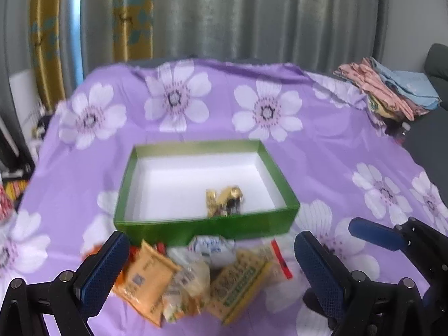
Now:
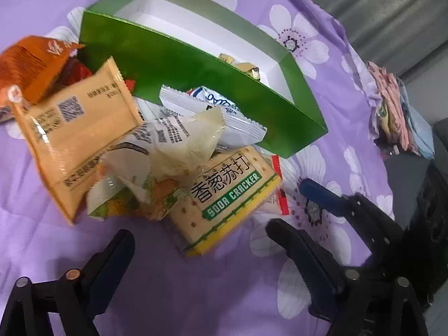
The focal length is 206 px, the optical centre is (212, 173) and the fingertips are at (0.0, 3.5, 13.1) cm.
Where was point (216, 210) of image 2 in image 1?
[231, 299]
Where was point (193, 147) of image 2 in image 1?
[200, 279]
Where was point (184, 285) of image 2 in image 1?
out of view
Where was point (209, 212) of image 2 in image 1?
[227, 302]
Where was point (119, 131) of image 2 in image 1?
[166, 279]
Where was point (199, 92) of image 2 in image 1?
[196, 243]
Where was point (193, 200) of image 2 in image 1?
[217, 298]
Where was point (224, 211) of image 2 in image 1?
[235, 298]
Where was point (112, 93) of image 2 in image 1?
[153, 262]
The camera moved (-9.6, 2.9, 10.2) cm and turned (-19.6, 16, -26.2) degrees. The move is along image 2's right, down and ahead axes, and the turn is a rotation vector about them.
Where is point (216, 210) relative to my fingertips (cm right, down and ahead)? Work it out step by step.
Same point in image 1: (231, 299)
Lens distortion: too large to triangulate
Depth by eye ≈ 14.2 cm
Right of the camera = (x − centre x) × depth / focal length = (216 − 212) × 14.2 / 206 = 0.3 cm
Down from the camera = (y − centre y) × depth / focal length = (210 − 173) × 14.2 / 206 = 2.6 cm
Offset = (right, down, depth) − fingertips = (0.3, 2.6, 14.2) − (0.0, 3.5, 13.1) = (0.3, -0.9, 1.1) cm
Would the fingertips close on that exact spot? maybe
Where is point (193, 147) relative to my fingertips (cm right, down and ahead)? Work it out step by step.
Same point in image 1: (200, 279)
Lens distortion: too large to triangulate
Depth by eye ≈ 11.3 cm
Right of the camera = (x − centre x) × depth / focal length = (193 − 212) × 11.3 / 206 = -1.0 cm
Down from the camera = (y − centre y) × depth / focal length = (147 − 173) × 11.3 / 206 = -1.4 cm
Offset = (right, down, depth) − fingertips = (-1.0, -1.4, 11.3) − (0.0, 3.5, 13.1) = (-1.0, -4.9, -1.8) cm
Would the fingertips close on that exact spot? no
